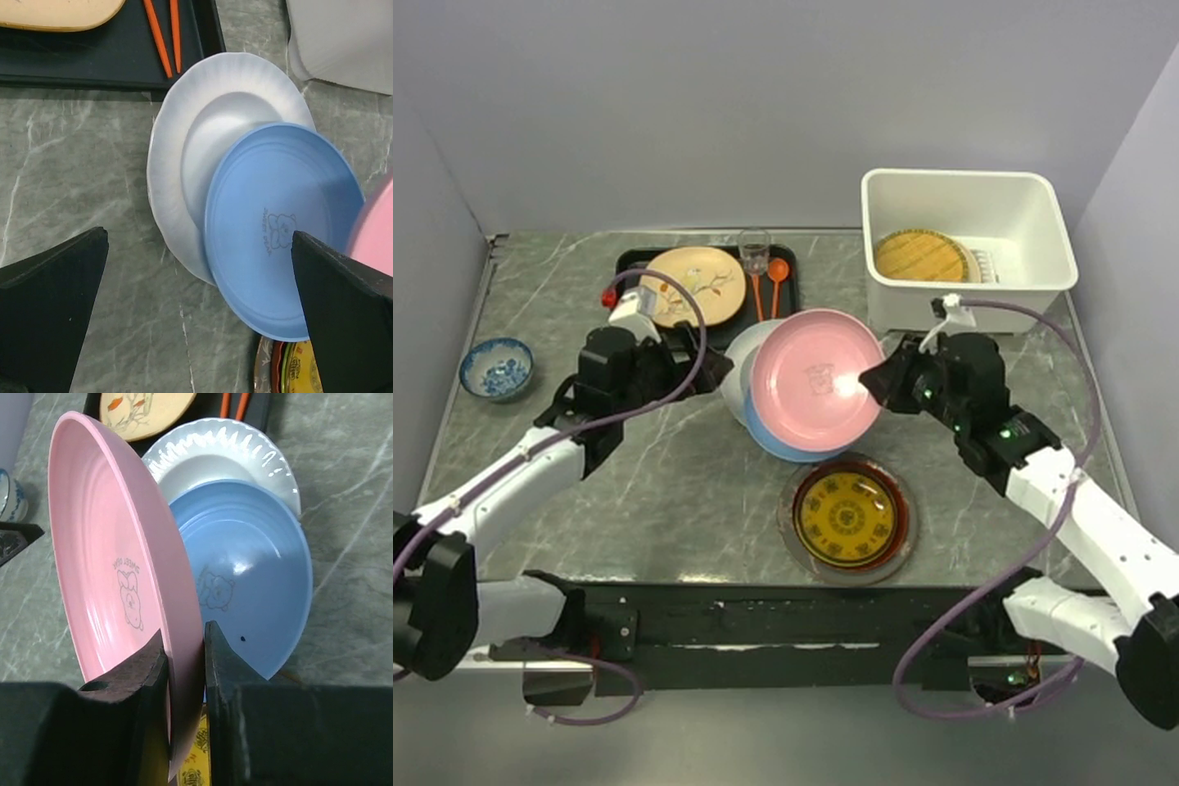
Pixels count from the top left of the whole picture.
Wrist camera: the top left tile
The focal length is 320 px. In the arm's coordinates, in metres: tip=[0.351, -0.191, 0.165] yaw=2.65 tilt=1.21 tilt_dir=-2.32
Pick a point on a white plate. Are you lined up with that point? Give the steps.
White plate: pixel (189, 147)
Going straight down, the gripper lands at: (107, 254)
Gap right in the image ~ 0.044 m
Gap up in the image ~ 0.087 m
Image right, in the arm's axes = (cos(yaw), sin(yaw)) = (cos(2.65), sin(2.65)) = (-0.882, 0.472)
Image up, in the arm's axes = (-sin(yaw), cos(yaw)) = (-0.472, -0.882)
Move = gap right * image right + gap up * image up = 0.044 * (-0.882, 0.472) + 0.087 * (-0.472, -0.882) = (-0.080, -0.056) m
New position = tip + move = (0.351, -0.191) + (-0.080, -0.056) = (0.271, -0.247) m
Length of the move = sqrt((-0.080)**2 + (-0.056)**2) = 0.098 m
Lined up (within 0.02 m)? 0.098 >= 0.02, so no
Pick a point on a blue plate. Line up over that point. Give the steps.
Blue plate: pixel (278, 222)
Going straight down, the gripper lands at: (107, 254)
Gap right in the image ~ 0.146 m
Gap up in the image ~ 0.035 m
Image right, in the arm's axes = (cos(yaw), sin(yaw)) = (cos(2.65), sin(2.65)) = (-0.882, 0.472)
Image up, in the arm's axes = (-sin(yaw), cos(yaw)) = (-0.472, -0.882)
Move = gap right * image right + gap up * image up = 0.146 * (-0.882, 0.472) + 0.035 * (-0.472, -0.882) = (-0.145, 0.038) m
New position = tip + move = (0.351, -0.191) + (-0.145, 0.038) = (0.206, -0.153) m
Length of the move = sqrt((-0.145)**2 + 0.038**2) = 0.150 m
Already lined up (within 0.02 m)? 0.150 >= 0.02, so no
